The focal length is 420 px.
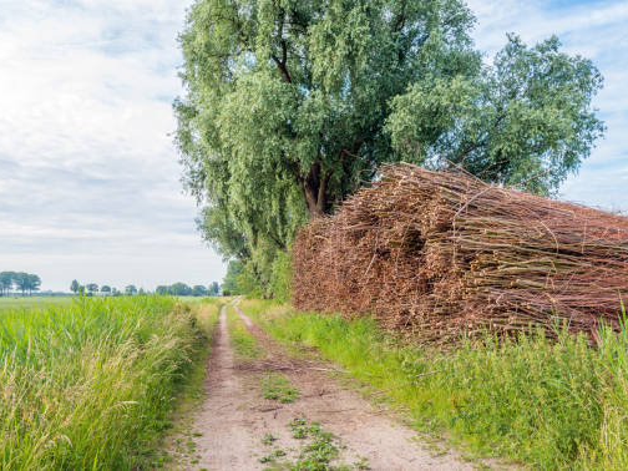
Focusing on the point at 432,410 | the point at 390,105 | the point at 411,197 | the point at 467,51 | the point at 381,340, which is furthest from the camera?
the point at 467,51

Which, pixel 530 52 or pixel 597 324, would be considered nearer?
pixel 597 324

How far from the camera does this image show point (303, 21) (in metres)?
16.0

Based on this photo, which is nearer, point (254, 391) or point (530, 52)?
point (254, 391)

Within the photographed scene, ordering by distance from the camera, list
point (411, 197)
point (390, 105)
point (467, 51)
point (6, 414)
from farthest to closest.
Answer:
point (467, 51) → point (390, 105) → point (411, 197) → point (6, 414)

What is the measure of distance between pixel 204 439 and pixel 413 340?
12.6ft

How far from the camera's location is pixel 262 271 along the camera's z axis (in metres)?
22.6

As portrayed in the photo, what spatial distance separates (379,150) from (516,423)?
1264 cm

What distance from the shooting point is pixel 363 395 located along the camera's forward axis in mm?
6606

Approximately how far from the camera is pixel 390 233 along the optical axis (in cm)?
777

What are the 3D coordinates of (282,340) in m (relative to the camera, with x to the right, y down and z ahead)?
(-1.02, 3.42, 13.66)

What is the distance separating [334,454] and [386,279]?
181 inches

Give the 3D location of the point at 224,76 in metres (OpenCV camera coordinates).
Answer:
(-3.69, -6.61, 17.59)

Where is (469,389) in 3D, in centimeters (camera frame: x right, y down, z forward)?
(192, 190, 507)

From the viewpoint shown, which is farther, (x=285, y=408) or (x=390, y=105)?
(x=390, y=105)

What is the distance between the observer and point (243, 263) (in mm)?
28040

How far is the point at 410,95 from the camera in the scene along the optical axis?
12.8 meters

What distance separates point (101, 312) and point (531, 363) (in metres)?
6.75

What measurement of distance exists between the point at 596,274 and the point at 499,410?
279 centimetres

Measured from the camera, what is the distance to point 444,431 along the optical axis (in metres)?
4.88

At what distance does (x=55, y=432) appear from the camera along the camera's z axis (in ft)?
11.4

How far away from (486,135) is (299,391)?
38.0 ft

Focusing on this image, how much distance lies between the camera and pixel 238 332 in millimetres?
16600
